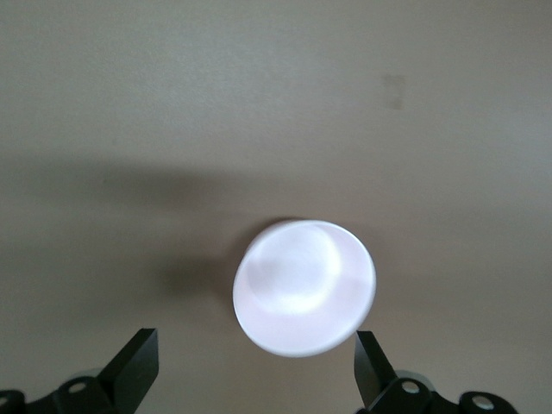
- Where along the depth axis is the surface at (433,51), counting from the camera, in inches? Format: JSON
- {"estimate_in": 11.1}
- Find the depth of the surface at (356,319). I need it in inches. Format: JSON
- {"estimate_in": 11.3}
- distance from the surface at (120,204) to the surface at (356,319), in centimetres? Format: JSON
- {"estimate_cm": 21.6}
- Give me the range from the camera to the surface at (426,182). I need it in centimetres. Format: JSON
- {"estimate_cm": 31.2}
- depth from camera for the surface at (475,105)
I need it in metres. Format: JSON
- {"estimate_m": 0.303}
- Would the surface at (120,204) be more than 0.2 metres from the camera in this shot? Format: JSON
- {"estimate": true}
